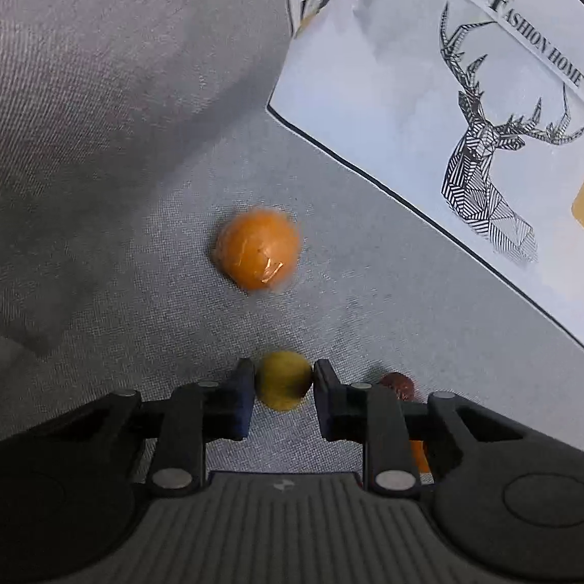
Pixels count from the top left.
> If a grasp were aimed at the exact centre of this view, on which side of the gripper would the grey cloth seen at [80, 124] be, right or left?
Left
> A curtain is lowered over the photo from its top edge. Which of the small yellow fruit seen at [284, 373] or the orange seen at [256, 251] gets covered first?
The orange
